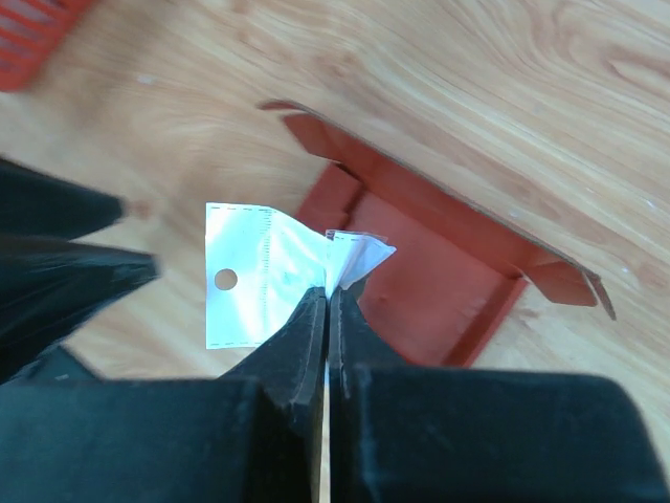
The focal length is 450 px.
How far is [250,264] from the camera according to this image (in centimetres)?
14.7

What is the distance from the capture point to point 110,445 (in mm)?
31

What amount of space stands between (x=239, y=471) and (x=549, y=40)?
0.312 m

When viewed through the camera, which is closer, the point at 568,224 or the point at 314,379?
the point at 314,379

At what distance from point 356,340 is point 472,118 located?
0.726 ft

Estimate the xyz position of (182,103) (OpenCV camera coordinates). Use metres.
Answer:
(-0.108, -0.105, 0.316)

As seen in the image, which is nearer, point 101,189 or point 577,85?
point 577,85

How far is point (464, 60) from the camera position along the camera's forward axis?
0.281 meters

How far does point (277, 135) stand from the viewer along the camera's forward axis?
0.987 feet

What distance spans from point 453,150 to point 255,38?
0.513ft

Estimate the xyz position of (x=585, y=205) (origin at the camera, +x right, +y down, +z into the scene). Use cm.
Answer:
(14.7, -2.7, 26.4)

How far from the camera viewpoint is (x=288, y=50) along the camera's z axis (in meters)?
0.303

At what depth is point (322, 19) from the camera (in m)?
0.300

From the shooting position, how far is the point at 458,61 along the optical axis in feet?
0.924

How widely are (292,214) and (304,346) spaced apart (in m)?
0.207

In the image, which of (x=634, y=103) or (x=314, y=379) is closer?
(x=314, y=379)

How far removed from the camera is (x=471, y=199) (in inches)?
10.87

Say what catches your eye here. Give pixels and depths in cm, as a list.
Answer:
- small white plastic packet (259, 279): 14.8 cm
- box (431, 262): 27.8 cm
